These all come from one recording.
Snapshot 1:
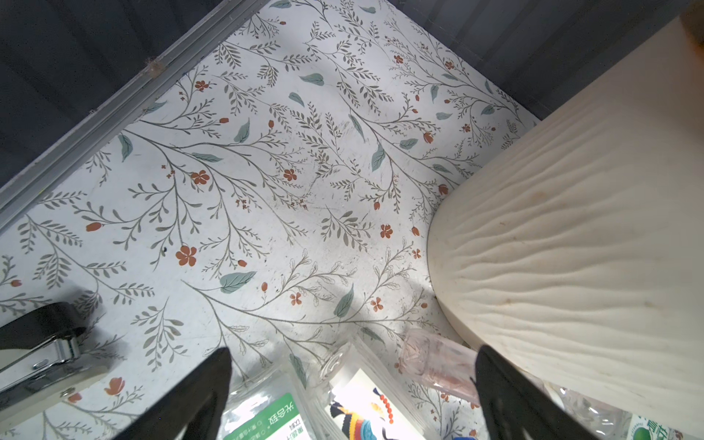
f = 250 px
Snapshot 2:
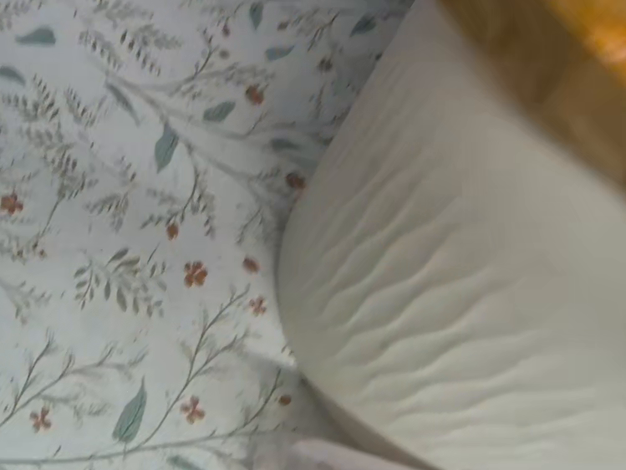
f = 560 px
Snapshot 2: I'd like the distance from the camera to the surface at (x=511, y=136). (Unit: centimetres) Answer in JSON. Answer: {"value_cm": 17.3}
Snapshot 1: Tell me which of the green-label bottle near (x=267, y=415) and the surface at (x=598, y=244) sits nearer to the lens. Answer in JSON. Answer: {"value": "surface at (x=598, y=244)"}
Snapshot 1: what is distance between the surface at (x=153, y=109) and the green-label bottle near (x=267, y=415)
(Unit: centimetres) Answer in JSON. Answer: {"value_cm": 29.7}
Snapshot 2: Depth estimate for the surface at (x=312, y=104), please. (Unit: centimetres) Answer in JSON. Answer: {"value_cm": 45.8}
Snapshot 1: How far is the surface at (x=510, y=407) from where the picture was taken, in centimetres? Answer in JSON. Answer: {"value_cm": 7.3}
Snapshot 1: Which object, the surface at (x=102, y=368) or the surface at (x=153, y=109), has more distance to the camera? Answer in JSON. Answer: {"value": "surface at (x=153, y=109)"}
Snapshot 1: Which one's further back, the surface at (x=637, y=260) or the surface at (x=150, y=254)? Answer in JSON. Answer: {"value": "surface at (x=150, y=254)"}
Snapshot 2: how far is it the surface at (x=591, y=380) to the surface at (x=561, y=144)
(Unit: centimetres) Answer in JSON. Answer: {"value_cm": 7.6}
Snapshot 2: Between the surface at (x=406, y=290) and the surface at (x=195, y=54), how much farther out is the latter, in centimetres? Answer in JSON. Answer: {"value_cm": 18.8}
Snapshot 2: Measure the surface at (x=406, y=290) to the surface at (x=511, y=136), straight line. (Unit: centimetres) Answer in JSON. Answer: {"value_cm": 8.8}
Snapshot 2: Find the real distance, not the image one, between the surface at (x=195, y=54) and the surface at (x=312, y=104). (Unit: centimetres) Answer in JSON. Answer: {"value_cm": 10.0}
